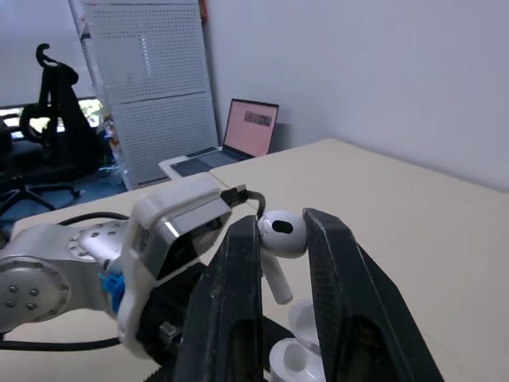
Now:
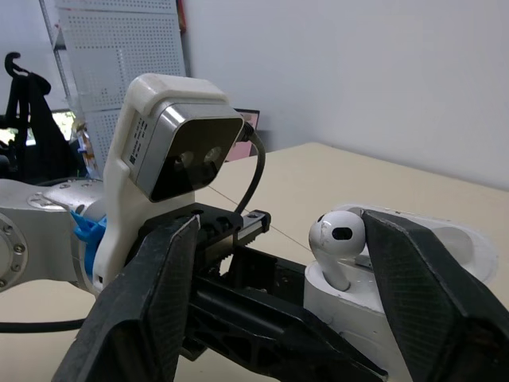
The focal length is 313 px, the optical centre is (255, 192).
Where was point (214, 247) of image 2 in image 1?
hidden
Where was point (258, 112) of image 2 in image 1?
[277, 106]
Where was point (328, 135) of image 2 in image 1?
[346, 132]
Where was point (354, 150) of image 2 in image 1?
[371, 148]
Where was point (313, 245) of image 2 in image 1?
moved
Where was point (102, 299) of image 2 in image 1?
on the gripper
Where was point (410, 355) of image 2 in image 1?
on the gripper
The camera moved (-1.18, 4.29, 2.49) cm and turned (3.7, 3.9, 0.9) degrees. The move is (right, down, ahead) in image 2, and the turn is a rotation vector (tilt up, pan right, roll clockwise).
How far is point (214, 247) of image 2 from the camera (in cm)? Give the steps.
In image 1: hidden, so can't triangulate
Depth ≈ 13.7 cm
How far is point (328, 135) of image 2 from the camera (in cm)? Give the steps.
In image 1: (346, 132)
Lens distortion: small
With the camera's turn undone = (346, 132) rotated by (-3.7, -3.9, -0.9) degrees = (322, 152)
Shift in y = 152 − 135 = 17 px
Pixels from centre = 152 − 192 = -40 px
Depth = (focal length × move down − pixels from centre × move ahead) / shift = (313 × 4.29 − (-40) × 2.49) / 17 = (1342.77 − (-99.6)) / 17 = 1442.37 / 17 = 84.8 cm
